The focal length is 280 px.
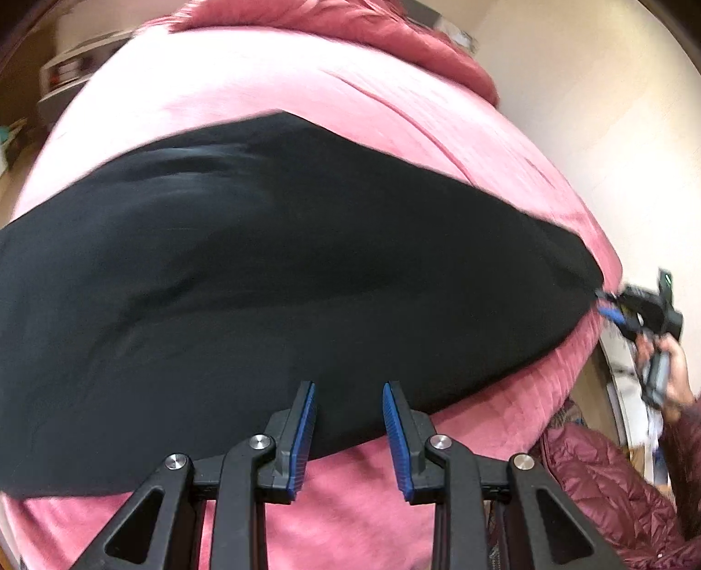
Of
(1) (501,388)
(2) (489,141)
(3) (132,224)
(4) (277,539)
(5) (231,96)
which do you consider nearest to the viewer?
(4) (277,539)

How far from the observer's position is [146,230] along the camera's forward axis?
133 millimetres

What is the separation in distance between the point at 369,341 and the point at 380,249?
62 millimetres

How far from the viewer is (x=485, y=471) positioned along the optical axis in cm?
6.1

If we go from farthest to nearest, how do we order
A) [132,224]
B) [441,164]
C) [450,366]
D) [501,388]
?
[441,164] > [501,388] > [450,366] > [132,224]

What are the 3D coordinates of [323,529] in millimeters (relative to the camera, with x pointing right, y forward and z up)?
(-15, 110, -132)

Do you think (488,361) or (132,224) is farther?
(488,361)

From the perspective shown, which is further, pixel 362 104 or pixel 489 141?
pixel 489 141

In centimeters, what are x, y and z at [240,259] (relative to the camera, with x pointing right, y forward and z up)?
(-6.2, 14.9, 1.5)

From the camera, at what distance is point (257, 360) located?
0.130 m

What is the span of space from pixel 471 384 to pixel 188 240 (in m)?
0.202

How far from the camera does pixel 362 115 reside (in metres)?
0.352

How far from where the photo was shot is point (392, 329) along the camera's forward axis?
0.546 ft

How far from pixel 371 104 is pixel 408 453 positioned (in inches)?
18.41

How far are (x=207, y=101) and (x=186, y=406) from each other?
0.339 metres

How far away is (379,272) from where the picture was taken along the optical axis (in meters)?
0.180

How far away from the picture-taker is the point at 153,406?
101mm

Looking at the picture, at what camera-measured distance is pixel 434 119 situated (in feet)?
1.556

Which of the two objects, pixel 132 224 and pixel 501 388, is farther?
pixel 501 388

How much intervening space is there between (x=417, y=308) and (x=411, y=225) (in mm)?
66

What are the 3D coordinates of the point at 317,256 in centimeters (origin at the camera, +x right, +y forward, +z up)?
(-2.0, 16.6, 1.7)

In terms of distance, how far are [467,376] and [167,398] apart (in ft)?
0.600

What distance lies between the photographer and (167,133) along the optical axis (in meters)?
0.213
